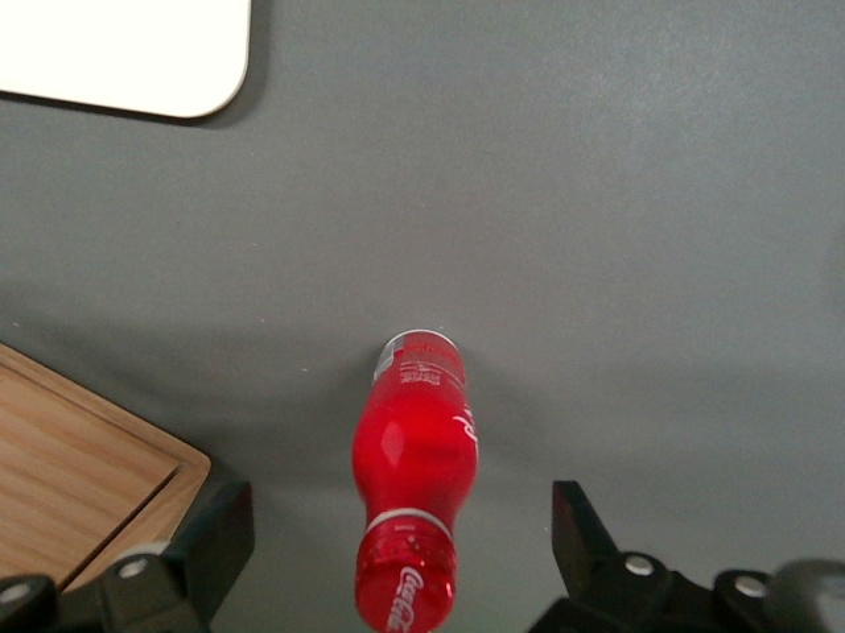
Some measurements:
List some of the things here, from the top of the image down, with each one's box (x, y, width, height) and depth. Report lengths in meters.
1. white rectangular board: [0, 0, 251, 117]; 0.268 m
2. red Coca-Cola bottle: [353, 331, 125, 302]; 0.182 m
3. wooden cutting board: [0, 346, 210, 242]; 0.251 m

